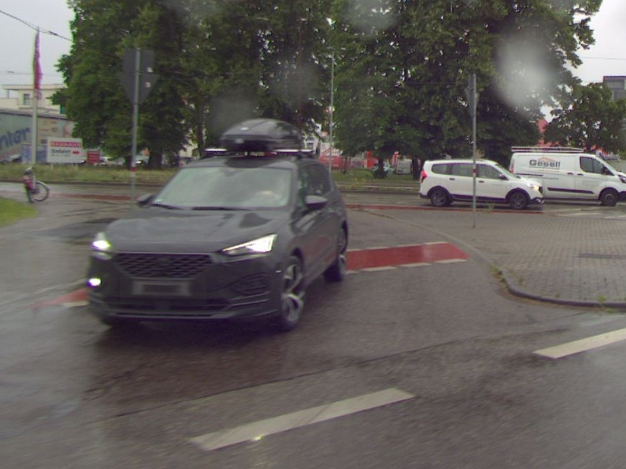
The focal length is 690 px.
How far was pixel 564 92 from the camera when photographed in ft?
180

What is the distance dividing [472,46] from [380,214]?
29.0m

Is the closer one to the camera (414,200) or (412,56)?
(414,200)

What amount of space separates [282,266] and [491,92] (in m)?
48.6

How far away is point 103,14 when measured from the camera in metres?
57.8

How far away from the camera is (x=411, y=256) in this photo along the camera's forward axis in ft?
38.3

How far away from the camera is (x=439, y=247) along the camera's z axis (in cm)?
1273

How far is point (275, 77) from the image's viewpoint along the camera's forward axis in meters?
65.3

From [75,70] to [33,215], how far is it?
156ft

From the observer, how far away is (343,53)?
53.5 metres

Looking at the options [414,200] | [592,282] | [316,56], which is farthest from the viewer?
[316,56]

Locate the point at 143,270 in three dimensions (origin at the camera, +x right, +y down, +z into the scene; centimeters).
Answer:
(-142, 29, 636)

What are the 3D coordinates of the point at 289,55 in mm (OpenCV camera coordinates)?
(-2037, -16093, 64937)

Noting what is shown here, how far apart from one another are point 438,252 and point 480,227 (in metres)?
4.98

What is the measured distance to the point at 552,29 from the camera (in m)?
49.5

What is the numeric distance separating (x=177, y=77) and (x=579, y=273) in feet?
172

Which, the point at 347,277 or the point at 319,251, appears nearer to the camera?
the point at 319,251

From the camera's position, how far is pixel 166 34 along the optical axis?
195ft

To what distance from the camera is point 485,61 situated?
45070 mm

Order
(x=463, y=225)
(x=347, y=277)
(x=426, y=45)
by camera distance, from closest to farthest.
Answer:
(x=347, y=277), (x=463, y=225), (x=426, y=45)

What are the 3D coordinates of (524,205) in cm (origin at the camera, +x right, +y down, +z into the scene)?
(722, -89, 2287)

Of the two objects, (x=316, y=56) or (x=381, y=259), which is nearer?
(x=381, y=259)

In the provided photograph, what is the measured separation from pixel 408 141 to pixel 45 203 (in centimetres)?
2972
